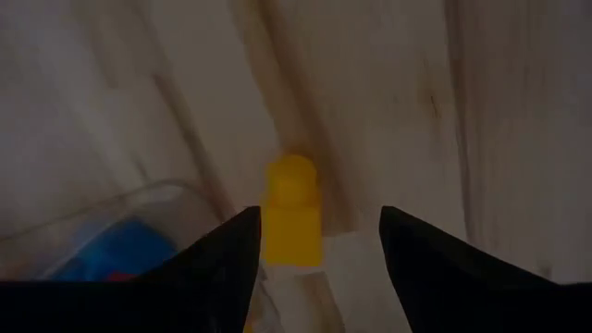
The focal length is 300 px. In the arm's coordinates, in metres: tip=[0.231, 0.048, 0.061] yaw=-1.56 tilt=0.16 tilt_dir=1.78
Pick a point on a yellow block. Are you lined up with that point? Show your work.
Yellow block: at (293, 213)
Spot straight below the gripper: (334, 158)
Offset right in the picture ≈ -0.018 m
Offset up in the picture ≈ -0.020 m
Picture right, in the arm's axes = (cos(yaw), sin(yaw)) = (cos(-1.56), sin(-1.56)) = (0.011, -1.000)
Picture up, in the arm's axes = (-sin(yaw), cos(yaw)) = (1.000, 0.011)
Move = offset right × picture right + offset up × picture up = -0.018 × (0.011, -1.000) + (-0.020) × (1.000, 0.011) = (-0.020, 0.018) m
Target = tip + move = (0.231, 0.048) + (-0.020, 0.018) = (0.211, 0.066) m
Distance to move = √((-0.020)² + 0.018²) = 0.027 m
Lined up (within 0.02 m)? 0.027 ≥ 0.02, so no
